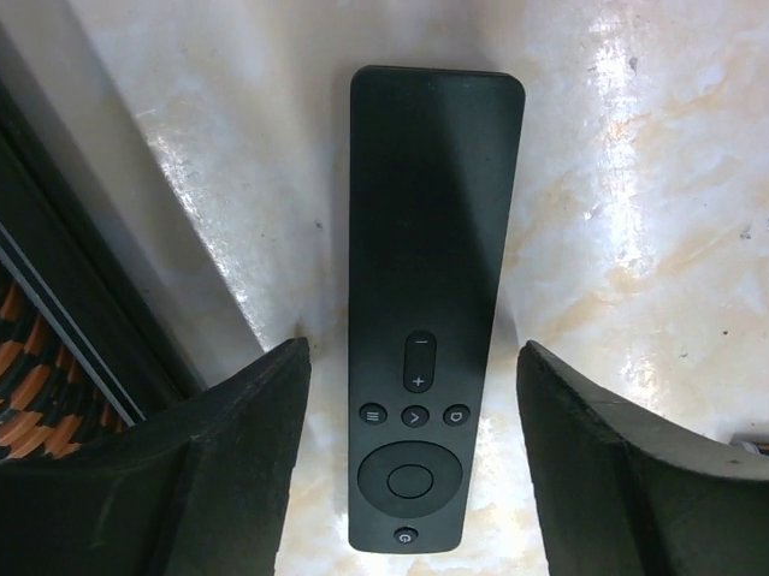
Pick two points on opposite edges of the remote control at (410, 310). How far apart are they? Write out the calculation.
Physical size ≈ 3.7 cm
Edges: (349, 307), (493, 316)
Apparent size = √((493 - 349)² + (316 - 307)²) = 144 px
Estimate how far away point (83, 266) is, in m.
0.113
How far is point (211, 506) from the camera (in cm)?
8.1
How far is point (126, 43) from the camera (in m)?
0.115
